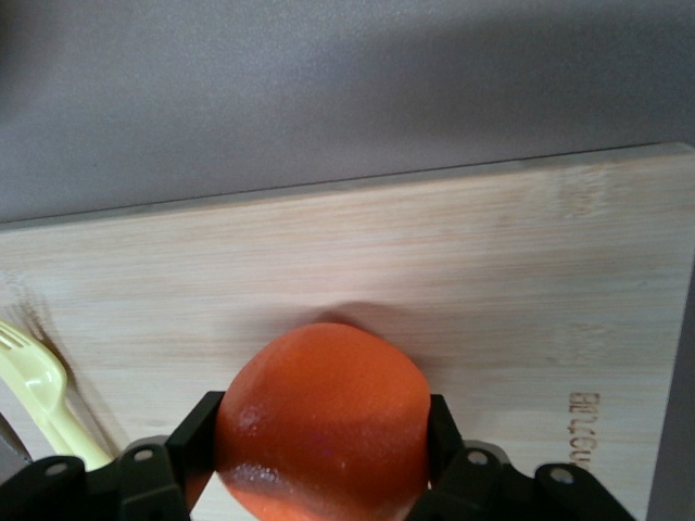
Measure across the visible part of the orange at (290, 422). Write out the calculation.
Actual size ≈ 6.5 cm
Edges: (216, 422), (427, 422)
Apparent size = 427 - 216 = 211 px
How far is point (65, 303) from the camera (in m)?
0.187
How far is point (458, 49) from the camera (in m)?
0.125
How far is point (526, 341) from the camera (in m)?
0.149
